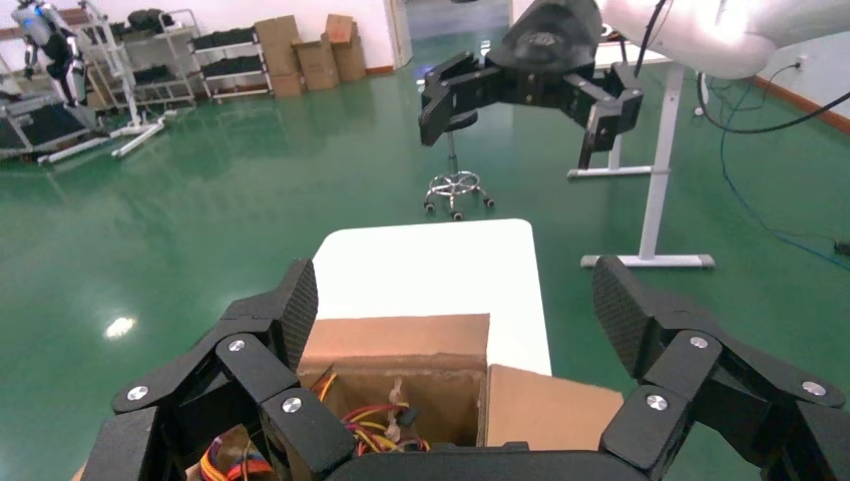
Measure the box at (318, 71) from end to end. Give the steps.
True size ≈ 51.5 cm
Opposite edges: (311, 43), (323, 88)
Apparent size = √((323 − 311)² + (88 − 43)²) = 47 px
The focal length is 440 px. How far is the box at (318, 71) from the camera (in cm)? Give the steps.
Distance from the camera = focal length × true size / apparent size = 440 × 51.5 / 47 = 482.1 cm
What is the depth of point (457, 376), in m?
0.444
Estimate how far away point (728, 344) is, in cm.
10.4
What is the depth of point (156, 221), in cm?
292.5
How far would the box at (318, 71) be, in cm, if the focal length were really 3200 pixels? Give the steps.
Distance from the camera = focal length × true size / apparent size = 3200 × 51.5 / 47 = 3506.4 cm
